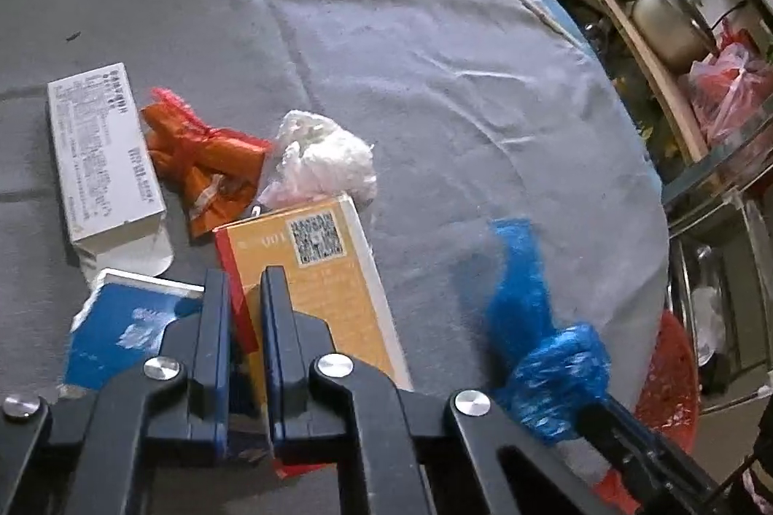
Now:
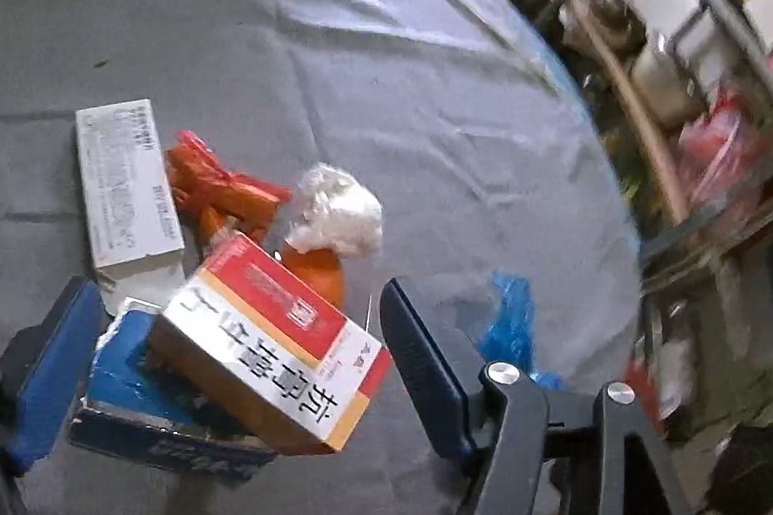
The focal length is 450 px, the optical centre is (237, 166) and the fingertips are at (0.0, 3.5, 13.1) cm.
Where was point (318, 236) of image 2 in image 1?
[291, 190]
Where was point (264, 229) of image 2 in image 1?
[253, 185]
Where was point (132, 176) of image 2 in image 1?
[106, 142]
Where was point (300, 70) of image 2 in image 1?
[284, 23]
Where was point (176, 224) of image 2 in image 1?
[155, 186]
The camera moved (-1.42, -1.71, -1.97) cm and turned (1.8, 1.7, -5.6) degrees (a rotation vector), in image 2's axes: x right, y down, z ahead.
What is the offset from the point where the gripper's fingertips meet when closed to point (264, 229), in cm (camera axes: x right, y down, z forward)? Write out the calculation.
Same point in image 1: (253, 185)
Lens distortion: small
Without the rotation = (253, 185) rotated by (-1.8, -1.7, 5.6) degrees = (237, 200)
Parallax in y = 200 - 229 = -29 px
Pixels from centre = 200 - 166 = 34 px
Depth = (focal length · move down - pixels from centre · move ahead) / parallax = (450 · (-1.71) - 34 · (-1.97)) / (-29) = (-769.5 - (-66.98)) / (-29) = -702.52 / (-29) = 24.2 cm
Right of the camera = (x - centre x) · depth / focal length = (264 - 237) · 24.2 / 450 = 1.5 cm
Down from the camera = (y - centre y) · depth / focal length = (229 - 166) · 24.2 / 450 = 3.4 cm
From the fingertips = (right, down, depth) - fingertips = (1.5, 3.4, 24.2) - (0.0, 3.5, 13.1) = (1.5, -0.1, 11.1) cm
If I closed now, would that point be between the fingertips? no
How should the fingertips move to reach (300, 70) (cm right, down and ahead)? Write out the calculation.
Same point in image 1: (284, 23)
Lens distortion: too large to triangulate
Depth by eye ≈ 33.8 cm
Right of the camera ≈ 4.9 cm
Down from the camera ≈ -7.4 cm
From the fingertips = (right, down, depth) - fingertips = (4.9, -7.4, 33.8) - (0.0, 3.5, 13.1) = (4.9, -10.9, 20.7) cm
If I closed now, would that point be between the fingertips? no
